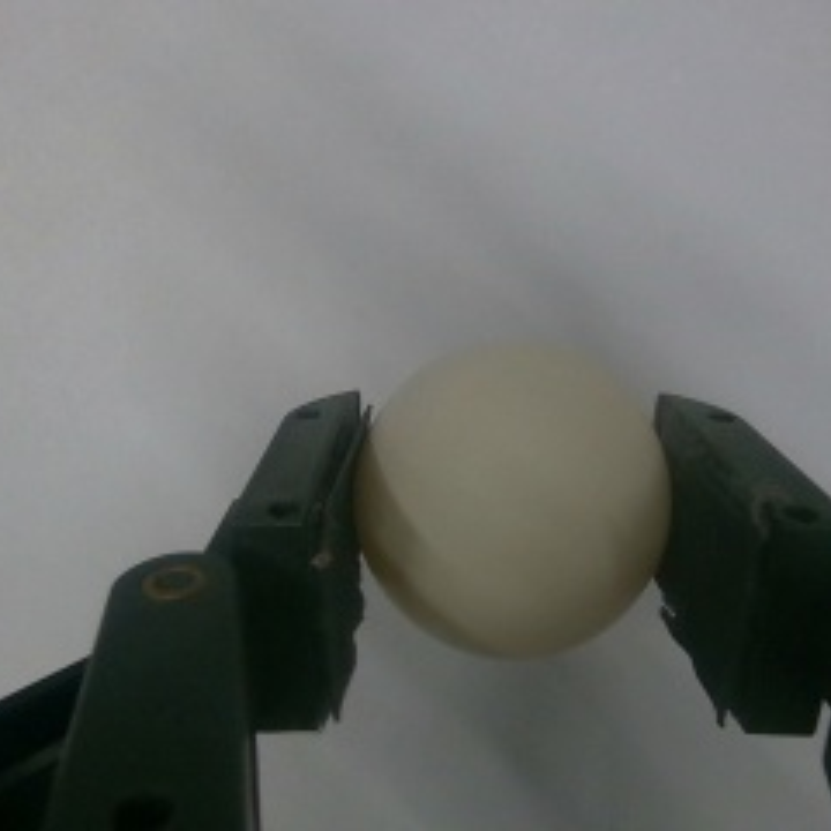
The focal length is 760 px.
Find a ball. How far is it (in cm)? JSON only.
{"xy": [510, 496], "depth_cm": 8.4}
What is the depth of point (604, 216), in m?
0.172
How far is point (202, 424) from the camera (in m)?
0.157
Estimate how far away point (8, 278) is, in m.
0.161
